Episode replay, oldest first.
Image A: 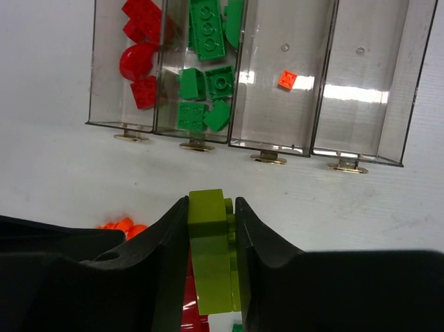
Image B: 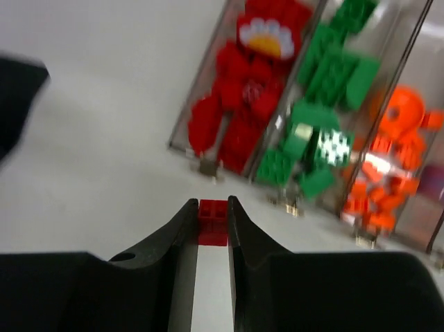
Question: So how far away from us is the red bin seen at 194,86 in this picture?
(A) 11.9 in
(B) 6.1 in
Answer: (A)

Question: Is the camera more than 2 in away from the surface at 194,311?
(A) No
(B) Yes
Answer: (B)

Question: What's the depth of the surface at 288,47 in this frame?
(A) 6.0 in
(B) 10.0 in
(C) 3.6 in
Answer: (B)

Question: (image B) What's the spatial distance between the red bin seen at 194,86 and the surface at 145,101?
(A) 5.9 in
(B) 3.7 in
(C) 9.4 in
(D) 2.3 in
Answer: (D)

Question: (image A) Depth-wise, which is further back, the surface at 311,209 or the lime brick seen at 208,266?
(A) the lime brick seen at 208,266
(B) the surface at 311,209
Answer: (B)

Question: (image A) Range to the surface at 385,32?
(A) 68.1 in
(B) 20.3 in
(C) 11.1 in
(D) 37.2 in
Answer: (C)

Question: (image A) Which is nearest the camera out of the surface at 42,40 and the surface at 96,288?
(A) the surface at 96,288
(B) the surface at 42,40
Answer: (A)

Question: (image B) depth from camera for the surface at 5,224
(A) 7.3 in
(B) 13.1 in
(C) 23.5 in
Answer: (B)

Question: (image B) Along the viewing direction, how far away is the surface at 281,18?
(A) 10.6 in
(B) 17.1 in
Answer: (A)

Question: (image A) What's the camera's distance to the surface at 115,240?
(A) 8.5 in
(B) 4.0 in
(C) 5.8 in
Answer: (C)

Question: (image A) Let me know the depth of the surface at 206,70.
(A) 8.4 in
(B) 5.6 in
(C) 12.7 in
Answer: (C)

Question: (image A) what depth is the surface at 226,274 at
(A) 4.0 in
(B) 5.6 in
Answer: (B)

